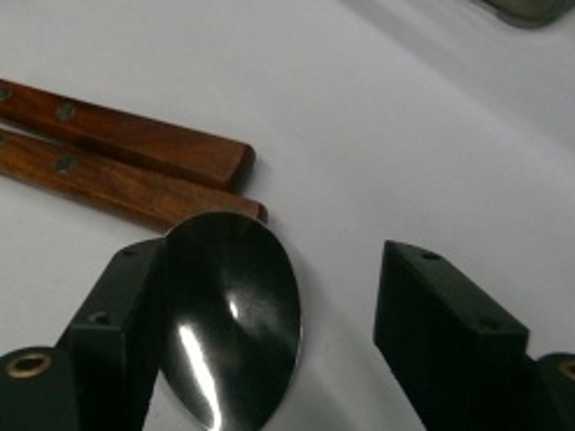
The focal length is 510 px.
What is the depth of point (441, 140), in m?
0.14
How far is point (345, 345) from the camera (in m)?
0.12
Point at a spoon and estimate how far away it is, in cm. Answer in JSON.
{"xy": [231, 315], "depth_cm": 10.1}
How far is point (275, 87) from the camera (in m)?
0.16
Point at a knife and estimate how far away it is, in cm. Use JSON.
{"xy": [157, 199], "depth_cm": 13.3}
